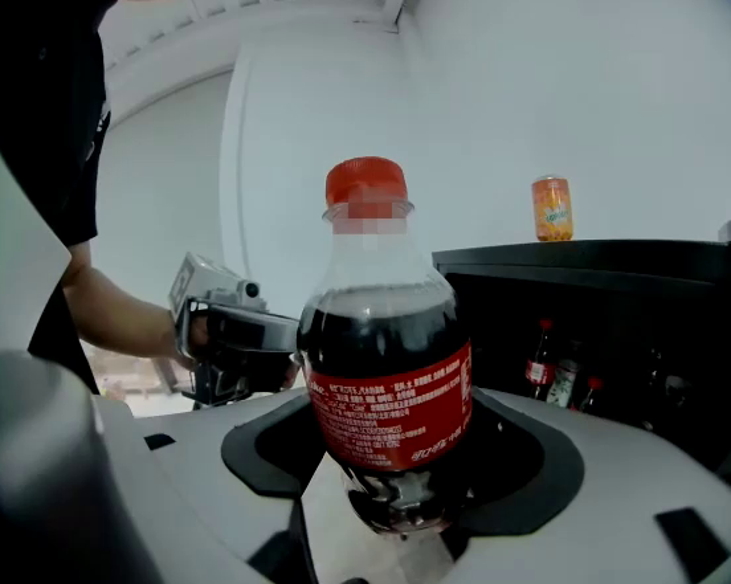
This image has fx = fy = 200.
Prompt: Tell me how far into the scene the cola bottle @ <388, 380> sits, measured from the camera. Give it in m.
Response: 0.063

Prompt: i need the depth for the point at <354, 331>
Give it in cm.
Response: 6.7

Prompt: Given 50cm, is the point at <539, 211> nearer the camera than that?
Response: Yes

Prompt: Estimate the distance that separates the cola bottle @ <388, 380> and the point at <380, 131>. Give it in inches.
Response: 44.4

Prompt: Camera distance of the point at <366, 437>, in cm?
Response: 6.8

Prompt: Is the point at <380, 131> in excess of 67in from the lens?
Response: No

